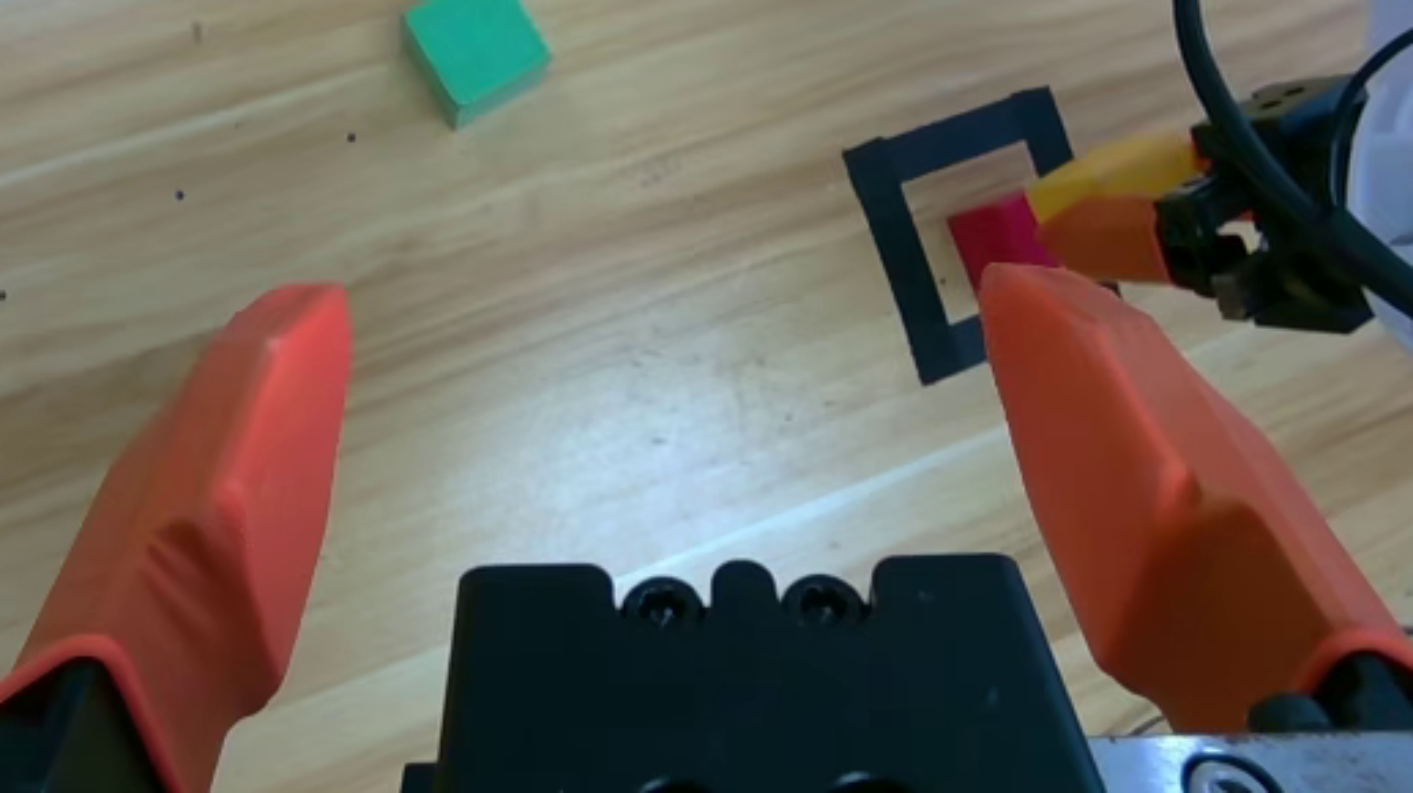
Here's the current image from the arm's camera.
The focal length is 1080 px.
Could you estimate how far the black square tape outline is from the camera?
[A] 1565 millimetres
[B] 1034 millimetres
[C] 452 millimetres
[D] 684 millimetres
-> C
